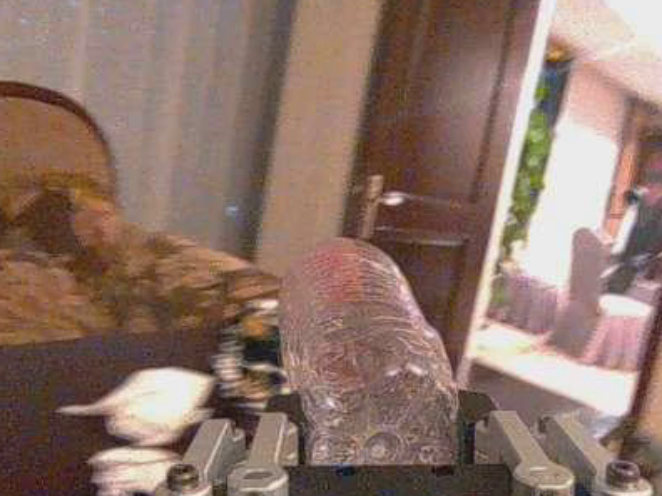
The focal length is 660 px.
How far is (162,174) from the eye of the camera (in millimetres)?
3048

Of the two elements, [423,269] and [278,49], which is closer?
[423,269]

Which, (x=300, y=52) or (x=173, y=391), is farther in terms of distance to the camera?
(x=300, y=52)

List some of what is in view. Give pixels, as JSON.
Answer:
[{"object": "bottle", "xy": [366, 348]}]

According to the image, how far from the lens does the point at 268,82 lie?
341.6cm

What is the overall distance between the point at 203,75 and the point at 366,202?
1.127m

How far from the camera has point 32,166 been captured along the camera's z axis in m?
1.851

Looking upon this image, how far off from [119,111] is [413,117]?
4.085 feet

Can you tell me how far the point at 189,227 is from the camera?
10.548 ft

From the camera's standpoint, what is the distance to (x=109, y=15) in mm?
2705

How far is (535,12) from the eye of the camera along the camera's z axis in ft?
9.392

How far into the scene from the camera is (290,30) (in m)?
3.430

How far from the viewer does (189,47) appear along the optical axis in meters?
3.017

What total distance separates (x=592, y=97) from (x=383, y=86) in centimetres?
156.7

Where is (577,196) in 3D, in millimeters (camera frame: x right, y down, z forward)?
(1317, -276, 3497)

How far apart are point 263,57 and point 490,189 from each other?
133.0cm

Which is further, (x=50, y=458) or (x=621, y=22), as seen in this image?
(x=621, y=22)

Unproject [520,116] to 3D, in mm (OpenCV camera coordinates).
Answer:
(856, -595, 2967)
